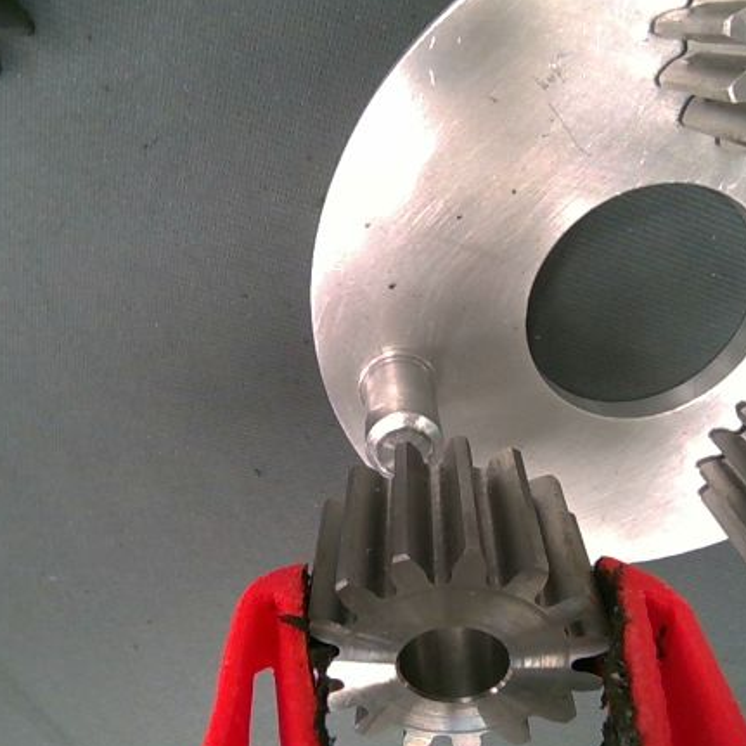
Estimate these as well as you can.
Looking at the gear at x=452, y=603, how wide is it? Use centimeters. Just about 3.6 cm.
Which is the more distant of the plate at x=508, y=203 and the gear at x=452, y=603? Farther: the plate
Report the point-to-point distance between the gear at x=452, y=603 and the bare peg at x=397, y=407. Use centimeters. Around 4.9 cm.
